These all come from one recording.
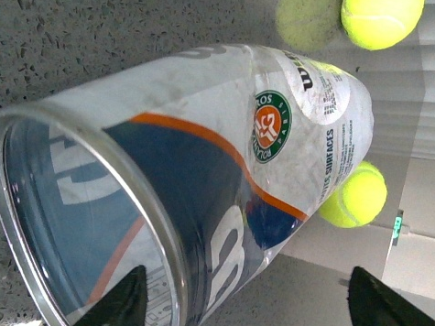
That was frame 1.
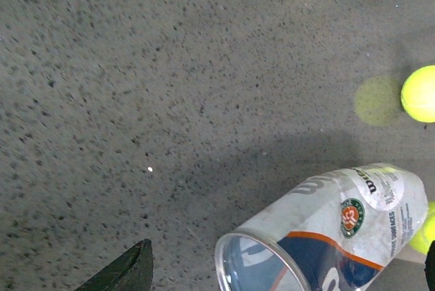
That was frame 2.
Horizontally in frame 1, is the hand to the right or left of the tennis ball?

left

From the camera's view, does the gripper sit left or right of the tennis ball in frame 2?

left

